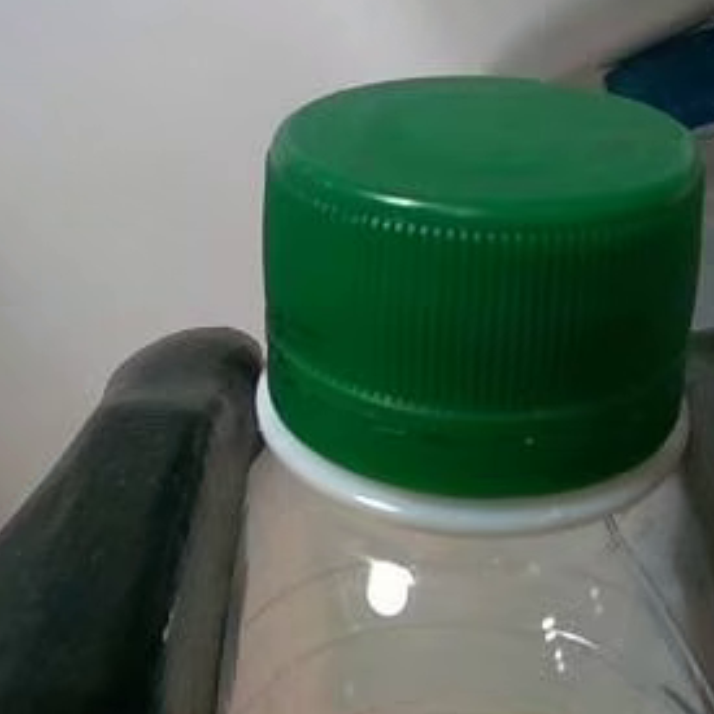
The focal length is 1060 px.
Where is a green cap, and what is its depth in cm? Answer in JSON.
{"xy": [481, 240], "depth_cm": 6.3}
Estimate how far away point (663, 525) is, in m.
0.076
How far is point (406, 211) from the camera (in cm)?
6.4
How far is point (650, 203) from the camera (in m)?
0.067
